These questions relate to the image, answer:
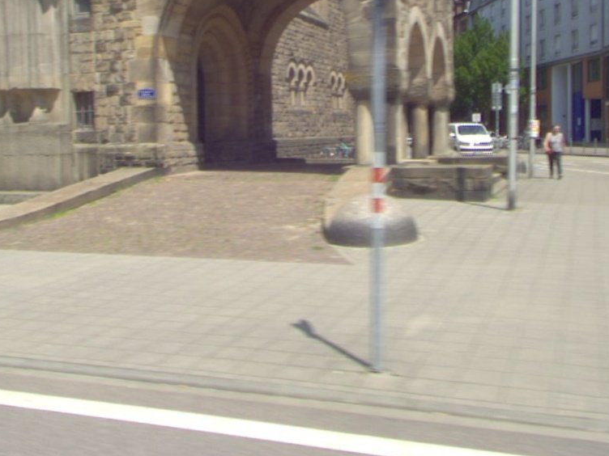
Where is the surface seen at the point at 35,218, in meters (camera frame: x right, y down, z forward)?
(-4.67, -0.15, 13.53)

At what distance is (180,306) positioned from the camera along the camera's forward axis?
7.57m

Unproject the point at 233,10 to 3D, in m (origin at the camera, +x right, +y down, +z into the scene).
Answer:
(-1.91, -5.65, 20.95)

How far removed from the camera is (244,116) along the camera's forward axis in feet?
72.6

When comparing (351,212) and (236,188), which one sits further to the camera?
(236,188)

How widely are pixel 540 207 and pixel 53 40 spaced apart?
11.3 metres

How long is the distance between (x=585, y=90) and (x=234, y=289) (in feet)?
215

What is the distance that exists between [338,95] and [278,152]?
9.08m

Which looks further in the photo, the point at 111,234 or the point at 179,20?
the point at 179,20

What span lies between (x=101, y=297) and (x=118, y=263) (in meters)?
1.87

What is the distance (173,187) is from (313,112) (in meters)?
17.3

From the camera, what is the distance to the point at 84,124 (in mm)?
18341

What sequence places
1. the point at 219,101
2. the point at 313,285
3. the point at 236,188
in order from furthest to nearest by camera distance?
the point at 219,101
the point at 236,188
the point at 313,285

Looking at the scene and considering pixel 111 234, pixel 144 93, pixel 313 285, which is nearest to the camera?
pixel 313 285

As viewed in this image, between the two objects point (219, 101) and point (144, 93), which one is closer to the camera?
point (144, 93)

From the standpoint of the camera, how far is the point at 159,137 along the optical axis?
1753 centimetres

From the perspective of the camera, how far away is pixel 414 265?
9488mm

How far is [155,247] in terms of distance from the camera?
11.0m

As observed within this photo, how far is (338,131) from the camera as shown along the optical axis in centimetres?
3616

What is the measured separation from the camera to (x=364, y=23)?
616 inches

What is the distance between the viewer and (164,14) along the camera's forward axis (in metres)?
17.2

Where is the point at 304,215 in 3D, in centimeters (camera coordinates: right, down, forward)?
(-3, -21, 1324)

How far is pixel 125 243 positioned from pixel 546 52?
71.4 metres
